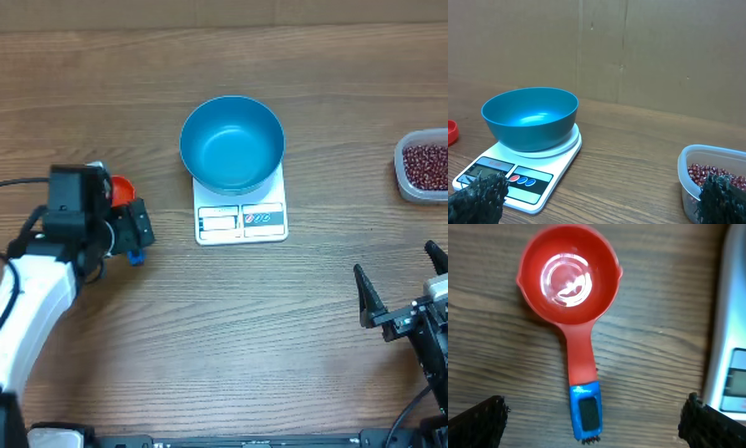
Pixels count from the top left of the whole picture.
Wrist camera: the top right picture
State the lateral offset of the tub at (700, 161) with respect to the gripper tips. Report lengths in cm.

That's 15.3 centimeters right.

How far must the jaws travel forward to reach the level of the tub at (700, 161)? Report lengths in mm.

The tub at (700, 161): 192 millimeters.

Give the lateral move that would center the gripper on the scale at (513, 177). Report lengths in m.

0.146 meters left, roughly.

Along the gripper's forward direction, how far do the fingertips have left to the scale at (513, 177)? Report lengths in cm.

17.1 centimeters forward.

